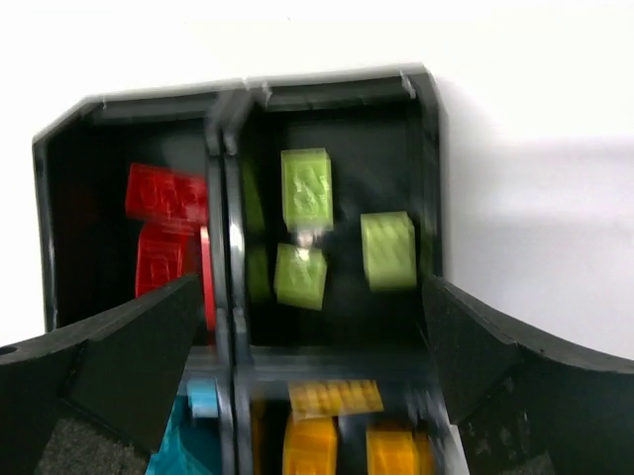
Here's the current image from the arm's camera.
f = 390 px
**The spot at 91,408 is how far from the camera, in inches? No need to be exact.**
3 in

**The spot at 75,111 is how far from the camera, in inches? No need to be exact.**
10 in

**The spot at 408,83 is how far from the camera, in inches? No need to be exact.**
9 in

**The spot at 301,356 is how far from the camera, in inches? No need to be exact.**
9 in

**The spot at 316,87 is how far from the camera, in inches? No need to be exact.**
10 in

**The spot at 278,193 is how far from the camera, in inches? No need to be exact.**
11 in

